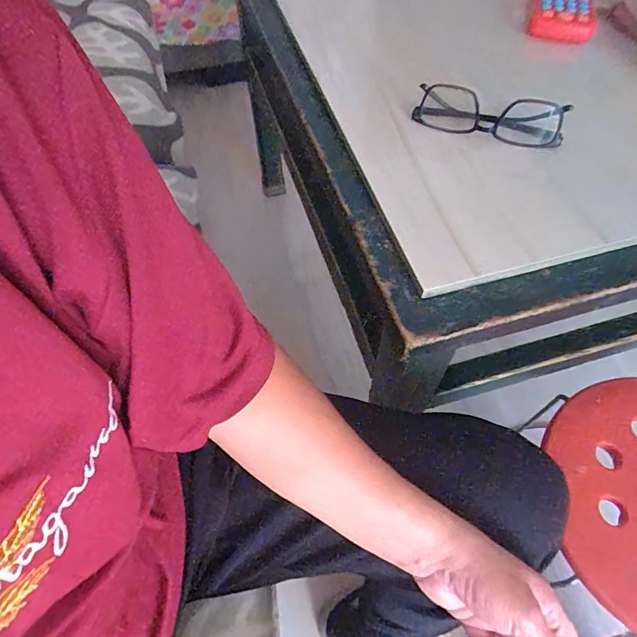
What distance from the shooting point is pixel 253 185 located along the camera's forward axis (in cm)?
155.7

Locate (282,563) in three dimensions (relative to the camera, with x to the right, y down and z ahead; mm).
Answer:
(-29, 195, 353)

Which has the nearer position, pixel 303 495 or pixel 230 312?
pixel 230 312

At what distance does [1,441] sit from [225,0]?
1443 millimetres

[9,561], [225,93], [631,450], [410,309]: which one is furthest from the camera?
[225,93]

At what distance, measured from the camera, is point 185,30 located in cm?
134.8

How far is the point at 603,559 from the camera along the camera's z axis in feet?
1.567

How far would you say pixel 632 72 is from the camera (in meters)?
0.443

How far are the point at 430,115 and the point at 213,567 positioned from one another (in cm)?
43.7

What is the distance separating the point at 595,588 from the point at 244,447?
1.407 feet

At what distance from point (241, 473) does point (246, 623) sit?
185mm

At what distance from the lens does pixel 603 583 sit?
46.6 cm

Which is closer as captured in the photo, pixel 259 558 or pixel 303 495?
pixel 303 495

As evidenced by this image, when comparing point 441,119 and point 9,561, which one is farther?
point 441,119

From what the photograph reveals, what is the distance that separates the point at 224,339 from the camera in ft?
0.855

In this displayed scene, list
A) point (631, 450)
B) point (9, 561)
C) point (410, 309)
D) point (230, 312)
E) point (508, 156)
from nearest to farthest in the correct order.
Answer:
point (9, 561), point (230, 312), point (410, 309), point (508, 156), point (631, 450)

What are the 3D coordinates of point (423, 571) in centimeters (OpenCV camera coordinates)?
(6.9, 16.8, 29.4)

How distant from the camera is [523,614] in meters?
0.269

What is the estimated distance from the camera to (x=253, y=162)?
1.491 metres

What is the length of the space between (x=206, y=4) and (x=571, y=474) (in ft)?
4.885

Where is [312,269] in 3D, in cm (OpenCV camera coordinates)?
(-2.0, -17.6, 157.3)

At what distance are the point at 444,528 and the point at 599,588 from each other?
0.311 meters

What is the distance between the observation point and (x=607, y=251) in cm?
35.0
